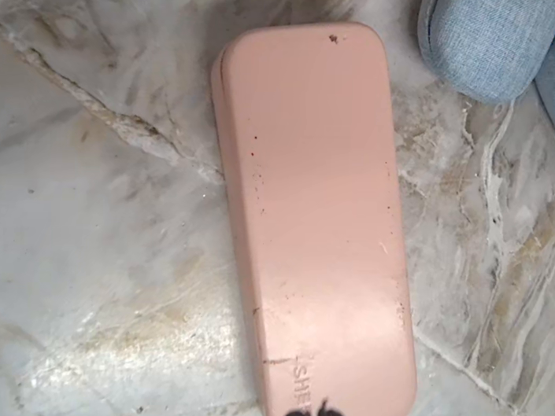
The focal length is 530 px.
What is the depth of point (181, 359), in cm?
22.2
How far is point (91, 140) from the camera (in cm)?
20.6
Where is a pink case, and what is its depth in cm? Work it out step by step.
Position in the image: (297, 81)
Edge pixels: (233, 240), (400, 224)
Apparent size = √((400 - 233)² + (240 - 224)²) = 168 px
Actual size ≈ 6.9 cm
Depth = focal length · actual size / apparent size = 530 · 6.9 / 168 = 21.8 cm
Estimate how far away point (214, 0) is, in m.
0.22
